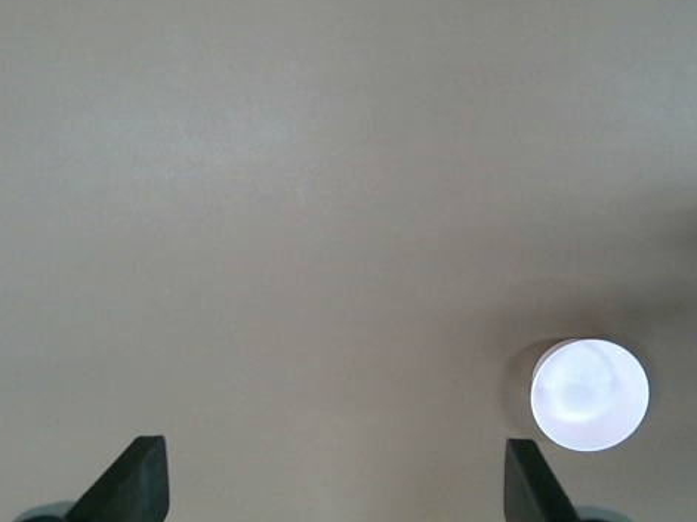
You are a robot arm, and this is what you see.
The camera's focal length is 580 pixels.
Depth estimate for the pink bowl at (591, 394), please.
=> The pink bowl at (591, 394) sits about 61.4 centimeters away.
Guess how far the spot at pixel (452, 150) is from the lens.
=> Its depth is about 58.5 centimeters.
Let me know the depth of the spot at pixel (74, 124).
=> I'd estimate 61.4 centimeters.
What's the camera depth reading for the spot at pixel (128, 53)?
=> I'd estimate 59.7 centimeters.
